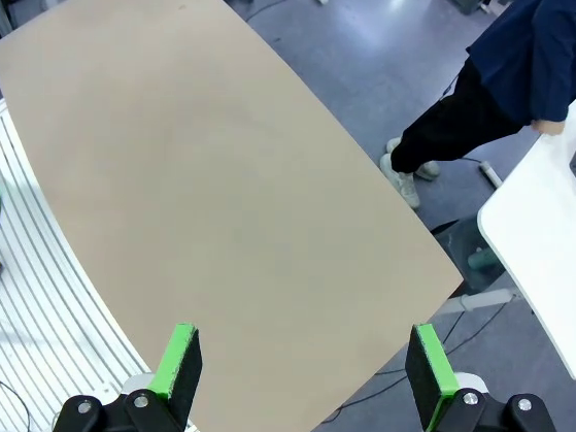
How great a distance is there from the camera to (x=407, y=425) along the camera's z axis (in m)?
1.47

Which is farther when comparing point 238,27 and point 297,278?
point 238,27

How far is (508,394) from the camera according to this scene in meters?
1.58

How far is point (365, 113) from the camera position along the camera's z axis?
1.93 meters

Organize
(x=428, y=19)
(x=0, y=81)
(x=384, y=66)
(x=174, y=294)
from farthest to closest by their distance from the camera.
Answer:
(x=428, y=19) → (x=384, y=66) → (x=0, y=81) → (x=174, y=294)

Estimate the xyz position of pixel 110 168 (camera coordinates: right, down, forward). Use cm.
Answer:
(-34.4, -9.5, 66.9)

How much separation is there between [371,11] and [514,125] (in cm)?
164.6

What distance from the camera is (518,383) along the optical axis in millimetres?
1616

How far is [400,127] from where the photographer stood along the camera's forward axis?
6.411 feet

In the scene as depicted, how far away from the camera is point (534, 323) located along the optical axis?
1749 millimetres

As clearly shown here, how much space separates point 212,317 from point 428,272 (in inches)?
17.18

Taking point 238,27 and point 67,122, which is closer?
point 67,122

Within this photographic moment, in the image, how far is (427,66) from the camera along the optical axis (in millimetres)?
2171

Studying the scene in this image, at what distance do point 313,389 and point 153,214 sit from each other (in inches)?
16.87

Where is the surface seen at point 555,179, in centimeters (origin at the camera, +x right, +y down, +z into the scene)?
(79.9, -11.8, 91.4)

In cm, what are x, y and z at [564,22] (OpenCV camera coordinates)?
(68.2, -49.5, 65.4)

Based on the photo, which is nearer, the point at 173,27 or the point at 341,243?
the point at 341,243

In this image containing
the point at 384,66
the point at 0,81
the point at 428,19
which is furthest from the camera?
the point at 428,19

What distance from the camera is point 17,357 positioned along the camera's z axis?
636mm

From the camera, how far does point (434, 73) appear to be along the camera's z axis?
2.16 meters

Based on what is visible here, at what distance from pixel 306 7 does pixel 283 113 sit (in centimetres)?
176.4

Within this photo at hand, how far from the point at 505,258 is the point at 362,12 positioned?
80.60 inches

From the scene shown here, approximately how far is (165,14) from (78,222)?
55.7 cm
